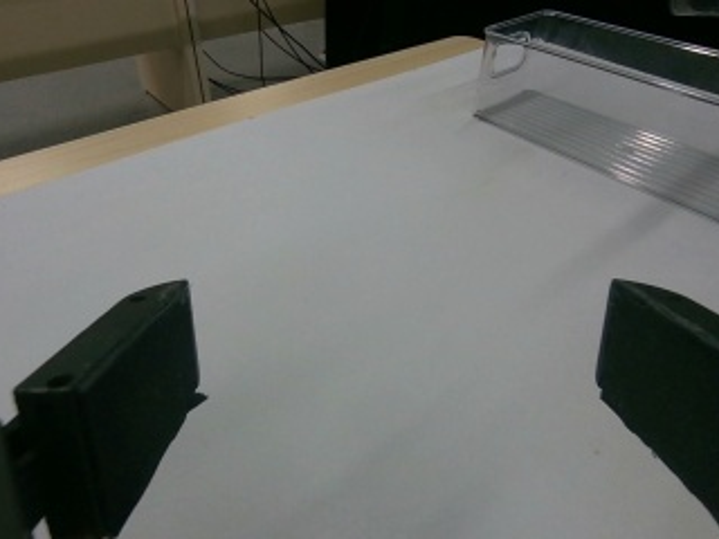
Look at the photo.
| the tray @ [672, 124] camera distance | 0.368 m |
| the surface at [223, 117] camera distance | 0.465 m |
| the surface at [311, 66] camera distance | 1.934 m |
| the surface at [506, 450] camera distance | 0.203 m |
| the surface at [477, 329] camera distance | 0.254 m |
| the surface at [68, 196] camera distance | 0.326 m |
